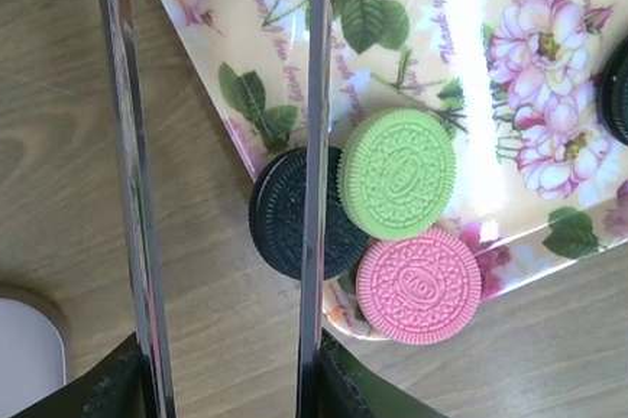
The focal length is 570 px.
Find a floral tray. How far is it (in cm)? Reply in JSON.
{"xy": [481, 23], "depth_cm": 18.4}
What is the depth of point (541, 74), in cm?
19.2
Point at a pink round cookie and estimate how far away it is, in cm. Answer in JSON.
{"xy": [420, 284], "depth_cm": 20.8}
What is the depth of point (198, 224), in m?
0.217
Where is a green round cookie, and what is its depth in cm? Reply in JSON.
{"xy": [397, 178], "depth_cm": 18.9}
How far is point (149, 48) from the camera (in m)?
0.191
